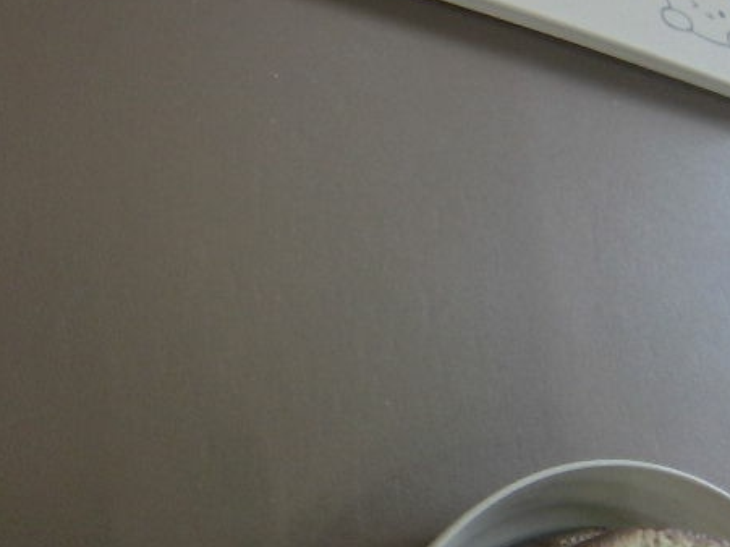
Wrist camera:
closer to camera: the point at (429, 182) or the point at (114, 235)?
The point at (114, 235).
Tell me the distance from the viewpoint to the point at (687, 246).
Around 32.7 centimeters.
Could you estimate how far the point at (436, 330) is from the camera?
Around 25.8 centimeters.
Depth of the point at (326, 504) from the viewer?
Around 22.0 centimeters.
